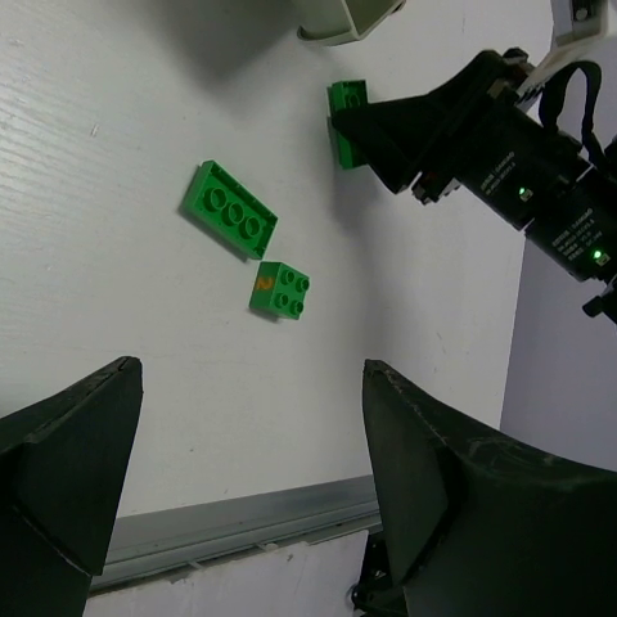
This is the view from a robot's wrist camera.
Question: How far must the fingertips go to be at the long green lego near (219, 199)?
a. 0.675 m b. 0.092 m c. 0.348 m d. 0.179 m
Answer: d. 0.179 m

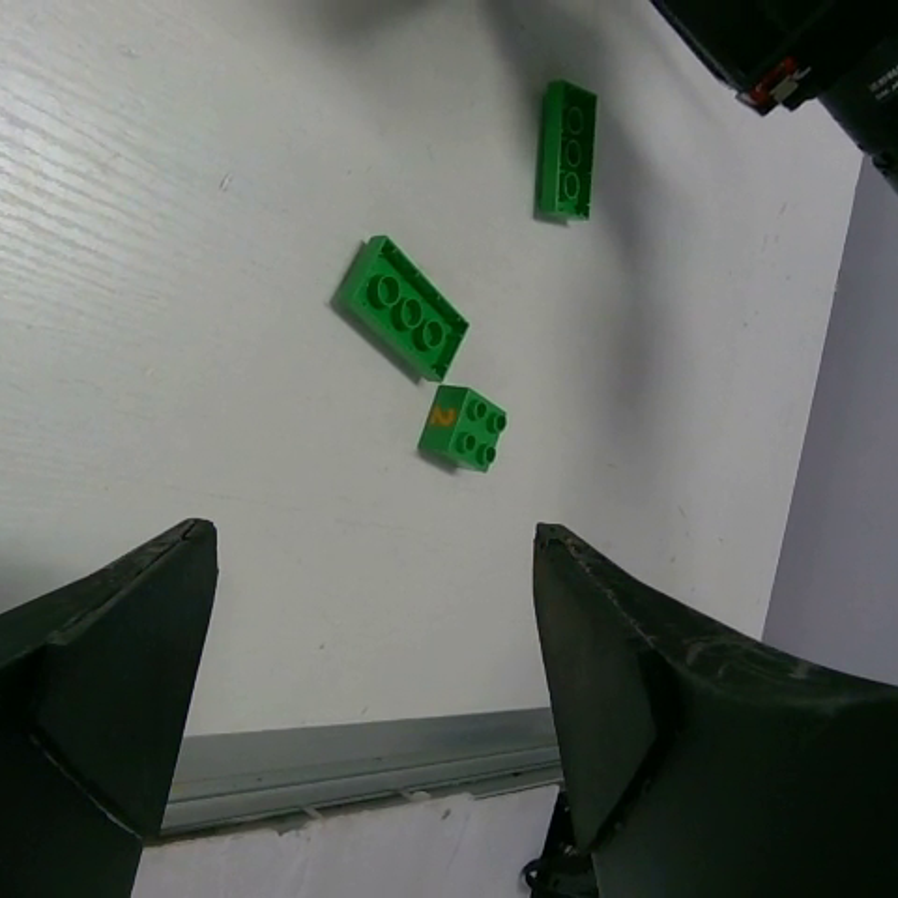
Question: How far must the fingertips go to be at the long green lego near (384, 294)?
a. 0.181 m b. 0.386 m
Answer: a. 0.181 m

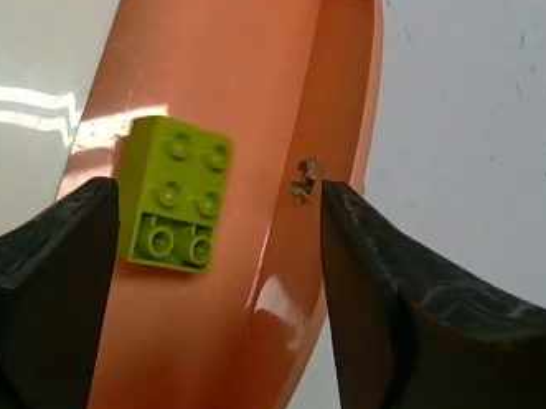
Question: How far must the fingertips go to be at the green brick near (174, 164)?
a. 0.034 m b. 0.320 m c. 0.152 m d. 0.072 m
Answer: d. 0.072 m

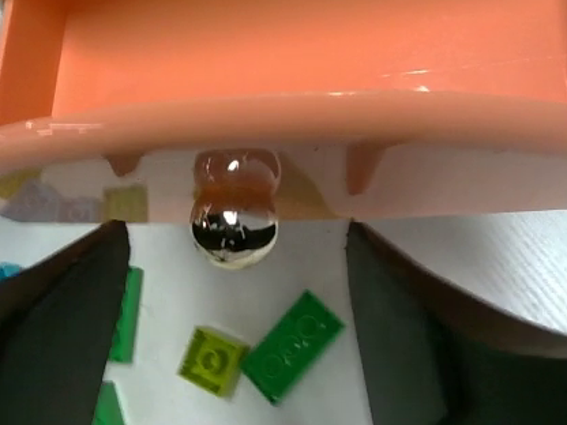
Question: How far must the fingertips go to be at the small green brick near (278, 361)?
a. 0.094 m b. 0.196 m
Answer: b. 0.196 m

